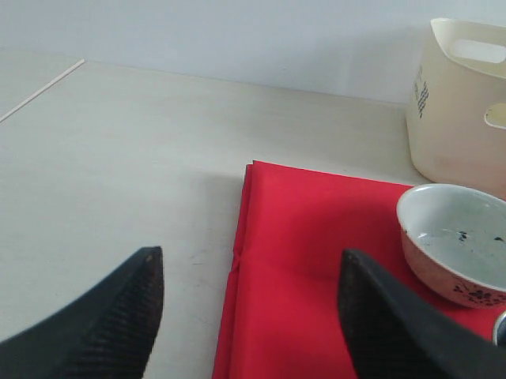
The gripper's remaining advance to be level with the bowl at pixel x=452, y=224 is 23 centimeters.
The axial distance from the jaws to the red cloth at pixel x=301, y=216 is 24 centimeters.
The lateral shift required before the jaws line up with the red cloth at pixel x=301, y=216 is 5 centimeters right.
